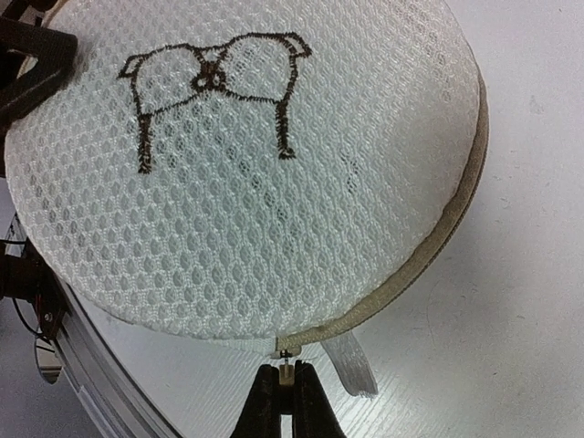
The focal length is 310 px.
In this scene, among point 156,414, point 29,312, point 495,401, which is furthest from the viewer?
point 29,312

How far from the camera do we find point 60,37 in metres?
0.072

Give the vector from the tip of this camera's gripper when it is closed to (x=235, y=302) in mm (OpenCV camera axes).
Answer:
(-13, -31, -21)

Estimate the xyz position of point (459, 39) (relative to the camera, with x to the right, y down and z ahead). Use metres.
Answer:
(0.060, -0.062, 0.084)

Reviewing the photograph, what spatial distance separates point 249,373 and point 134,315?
0.194 meters

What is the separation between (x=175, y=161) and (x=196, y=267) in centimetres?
2.7

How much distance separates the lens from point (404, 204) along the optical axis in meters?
0.079

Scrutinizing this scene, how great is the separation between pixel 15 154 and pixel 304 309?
10.1 centimetres

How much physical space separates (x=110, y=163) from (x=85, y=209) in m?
0.014

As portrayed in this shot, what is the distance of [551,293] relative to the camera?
16.5cm

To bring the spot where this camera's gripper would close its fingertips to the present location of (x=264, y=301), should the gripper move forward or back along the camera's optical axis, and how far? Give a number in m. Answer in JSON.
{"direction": "back", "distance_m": 0.021}

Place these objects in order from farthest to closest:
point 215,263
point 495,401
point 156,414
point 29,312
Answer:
point 29,312 > point 156,414 > point 495,401 > point 215,263

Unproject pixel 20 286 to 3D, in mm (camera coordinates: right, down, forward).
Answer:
(-379, 96, 330)

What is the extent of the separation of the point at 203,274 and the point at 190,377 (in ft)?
0.774

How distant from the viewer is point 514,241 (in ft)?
0.614

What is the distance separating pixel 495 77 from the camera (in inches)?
8.73

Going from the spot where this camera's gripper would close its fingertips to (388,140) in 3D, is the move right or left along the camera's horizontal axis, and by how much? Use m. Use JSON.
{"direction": "right", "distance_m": 0.027}

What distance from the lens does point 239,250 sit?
0.074 metres

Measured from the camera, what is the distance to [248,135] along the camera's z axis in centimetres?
7.7

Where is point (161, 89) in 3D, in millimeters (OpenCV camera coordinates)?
(-34, -36, 77)

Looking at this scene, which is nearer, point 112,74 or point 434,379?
point 112,74

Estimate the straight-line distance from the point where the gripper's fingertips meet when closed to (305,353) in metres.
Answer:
0.141

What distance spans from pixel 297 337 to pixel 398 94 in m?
0.074

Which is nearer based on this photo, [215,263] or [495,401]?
[215,263]

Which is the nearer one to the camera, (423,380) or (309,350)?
(423,380)

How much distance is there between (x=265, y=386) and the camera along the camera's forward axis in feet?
0.253

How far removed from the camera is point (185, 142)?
0.076 metres
